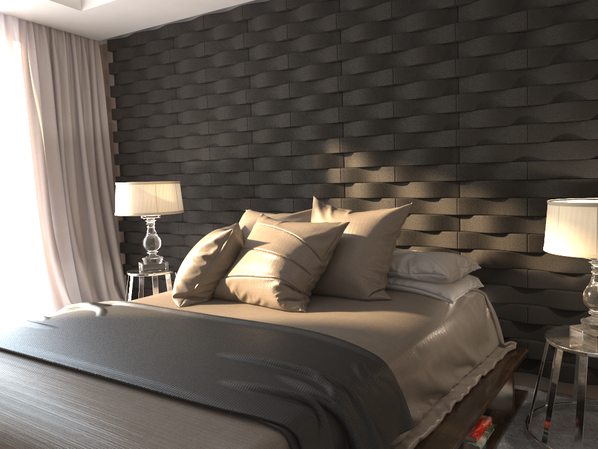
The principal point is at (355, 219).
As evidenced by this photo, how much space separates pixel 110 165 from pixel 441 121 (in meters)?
3.18

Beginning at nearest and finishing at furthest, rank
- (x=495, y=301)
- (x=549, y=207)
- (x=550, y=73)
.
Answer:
(x=549, y=207) < (x=550, y=73) < (x=495, y=301)

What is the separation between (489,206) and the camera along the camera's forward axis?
2.95 m

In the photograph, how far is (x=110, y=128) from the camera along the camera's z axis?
474 cm

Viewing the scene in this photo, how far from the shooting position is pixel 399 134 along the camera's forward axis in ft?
10.4

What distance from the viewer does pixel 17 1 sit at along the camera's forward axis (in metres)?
3.55

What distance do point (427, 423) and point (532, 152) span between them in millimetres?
1579

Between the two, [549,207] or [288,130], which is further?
[288,130]

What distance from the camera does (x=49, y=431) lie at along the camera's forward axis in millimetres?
1483

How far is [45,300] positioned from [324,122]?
2.64 meters

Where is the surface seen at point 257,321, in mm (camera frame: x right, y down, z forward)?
(-425, 443, 2235)

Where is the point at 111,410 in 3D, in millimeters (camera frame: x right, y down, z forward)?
(-710, 555, 1491)

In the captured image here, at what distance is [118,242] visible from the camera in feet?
15.2

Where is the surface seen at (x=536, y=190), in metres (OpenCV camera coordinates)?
(0.99, -0.16, 2.81)

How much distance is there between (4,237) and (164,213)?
1.37 m

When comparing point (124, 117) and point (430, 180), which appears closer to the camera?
point (430, 180)

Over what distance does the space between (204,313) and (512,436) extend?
1.54m

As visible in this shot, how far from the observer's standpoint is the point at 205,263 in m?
2.59

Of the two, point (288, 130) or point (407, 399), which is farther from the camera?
point (288, 130)

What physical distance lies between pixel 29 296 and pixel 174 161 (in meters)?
1.52

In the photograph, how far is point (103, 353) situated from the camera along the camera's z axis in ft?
6.04

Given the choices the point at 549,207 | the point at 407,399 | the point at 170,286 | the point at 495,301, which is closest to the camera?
the point at 407,399

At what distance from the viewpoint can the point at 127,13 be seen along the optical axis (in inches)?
152
